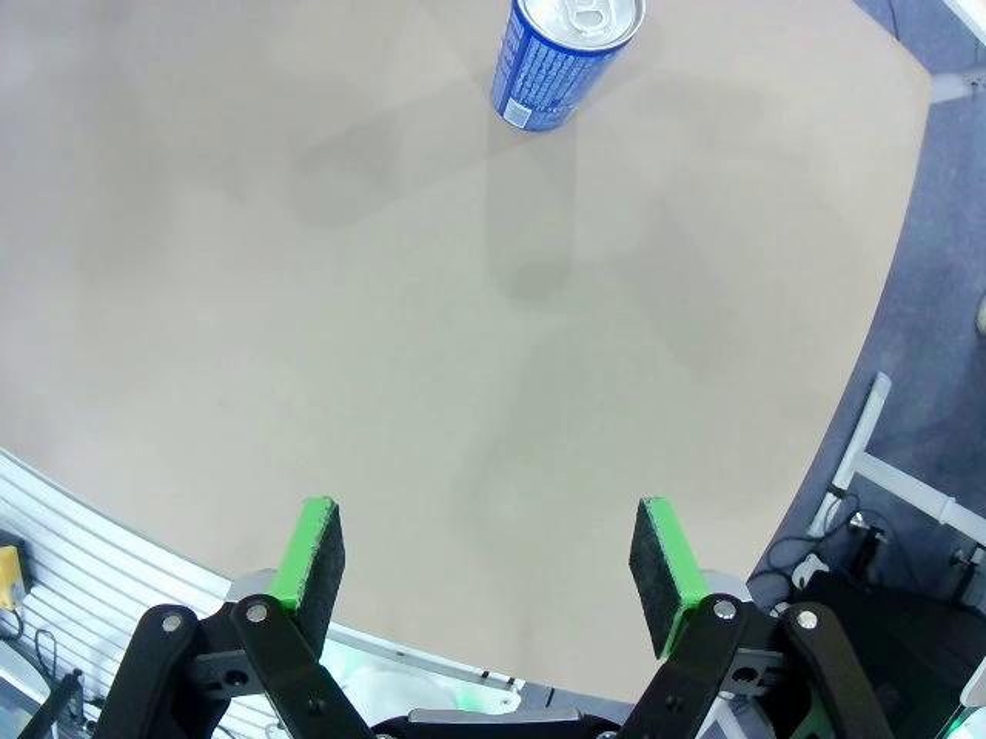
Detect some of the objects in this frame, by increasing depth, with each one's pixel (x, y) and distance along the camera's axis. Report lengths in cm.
1. blue soda can: [552, 51], 19.8 cm
2. white metal stand: [855, 461], 126.9 cm

